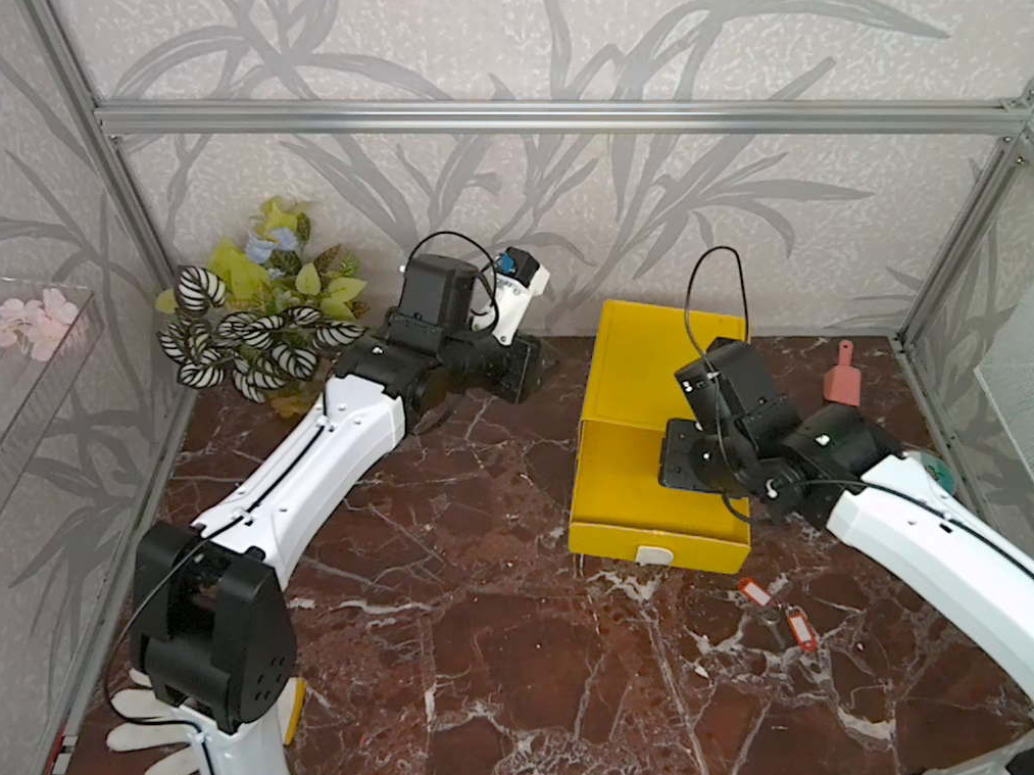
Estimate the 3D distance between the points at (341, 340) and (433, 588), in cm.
33.3
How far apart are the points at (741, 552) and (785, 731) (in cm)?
24.2
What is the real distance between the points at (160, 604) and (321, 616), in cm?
46.4
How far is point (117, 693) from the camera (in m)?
0.87
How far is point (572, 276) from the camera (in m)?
1.19
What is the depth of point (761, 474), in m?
0.55
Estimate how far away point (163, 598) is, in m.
0.48
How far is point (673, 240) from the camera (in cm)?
114.5
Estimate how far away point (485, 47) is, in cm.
91.8
